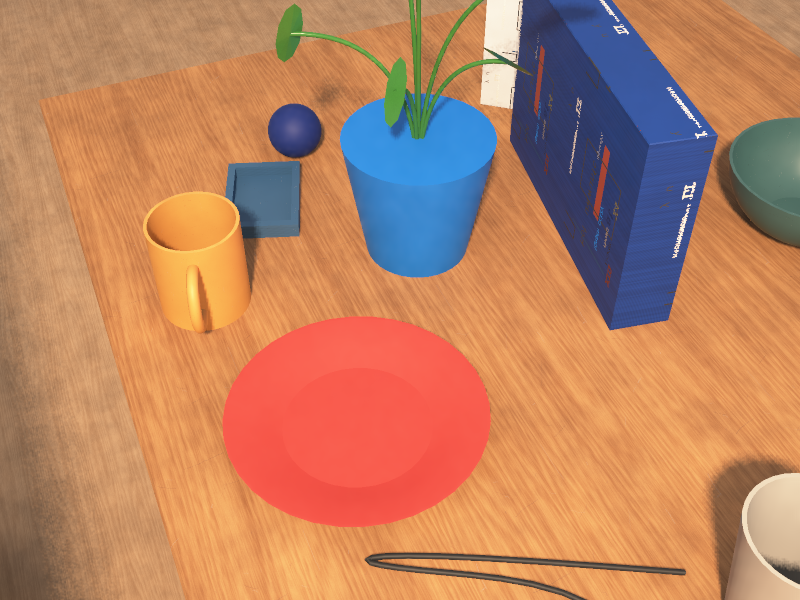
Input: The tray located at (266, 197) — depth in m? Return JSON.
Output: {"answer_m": 1.011}
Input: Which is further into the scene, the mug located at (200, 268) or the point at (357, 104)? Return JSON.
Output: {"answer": "point at (357, 104)"}
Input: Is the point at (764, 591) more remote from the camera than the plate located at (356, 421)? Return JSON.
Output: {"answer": false}
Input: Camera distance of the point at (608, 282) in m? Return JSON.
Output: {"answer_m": 0.864}
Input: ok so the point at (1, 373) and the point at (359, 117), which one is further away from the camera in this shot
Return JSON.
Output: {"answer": "point at (1, 373)"}
